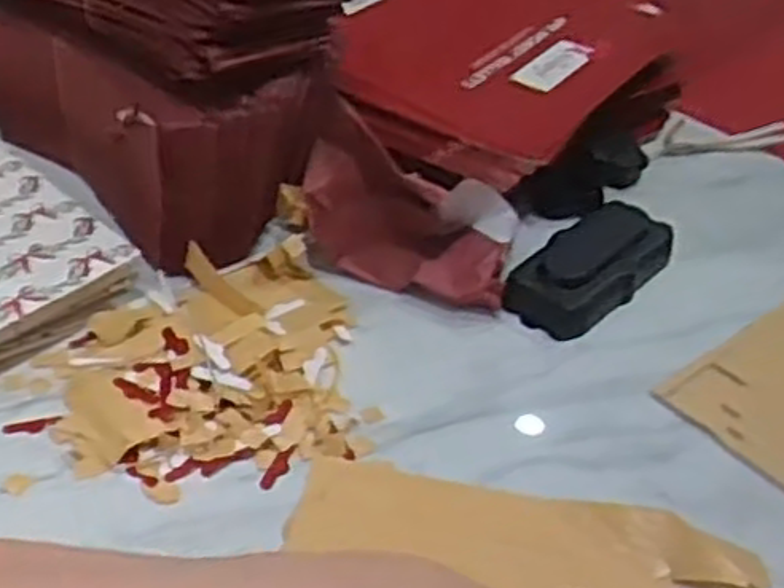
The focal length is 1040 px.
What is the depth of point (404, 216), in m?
0.534
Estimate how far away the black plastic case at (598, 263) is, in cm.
57.2
